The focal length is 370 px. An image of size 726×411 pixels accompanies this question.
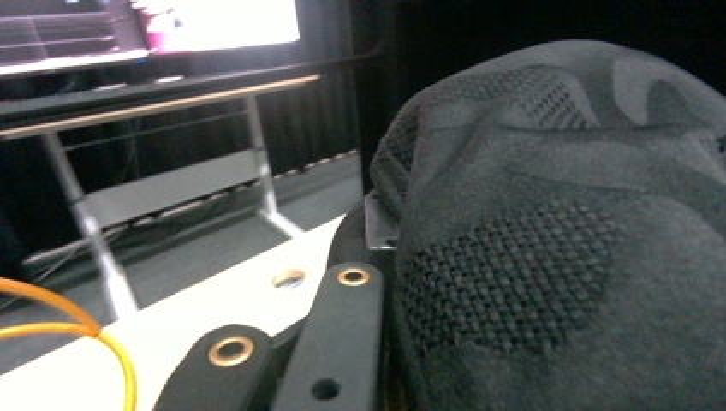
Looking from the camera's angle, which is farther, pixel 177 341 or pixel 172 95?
pixel 172 95

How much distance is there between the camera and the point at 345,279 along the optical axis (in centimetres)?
7.9

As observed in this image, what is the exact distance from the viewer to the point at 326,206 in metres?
2.04

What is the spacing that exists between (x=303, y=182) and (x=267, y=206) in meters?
0.50

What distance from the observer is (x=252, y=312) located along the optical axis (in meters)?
0.45

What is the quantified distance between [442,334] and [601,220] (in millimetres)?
32

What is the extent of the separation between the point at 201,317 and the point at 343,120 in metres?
2.22

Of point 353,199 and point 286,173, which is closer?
point 353,199

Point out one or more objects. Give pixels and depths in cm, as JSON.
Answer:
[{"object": "cap", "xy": [555, 238], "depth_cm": 6.2}]

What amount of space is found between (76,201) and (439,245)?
1.67 meters

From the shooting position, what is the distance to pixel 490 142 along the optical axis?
0.07 metres

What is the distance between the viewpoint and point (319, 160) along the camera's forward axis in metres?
2.54

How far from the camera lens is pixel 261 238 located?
71.34 inches

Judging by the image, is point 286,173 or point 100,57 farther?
point 286,173

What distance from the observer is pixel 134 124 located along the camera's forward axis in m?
1.64

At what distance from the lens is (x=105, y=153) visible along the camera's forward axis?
1604 mm

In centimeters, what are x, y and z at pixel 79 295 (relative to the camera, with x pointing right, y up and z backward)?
(-113.6, -36.5, -148.1)

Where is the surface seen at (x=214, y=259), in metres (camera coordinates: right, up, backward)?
(-0.661, -0.246, -1.670)
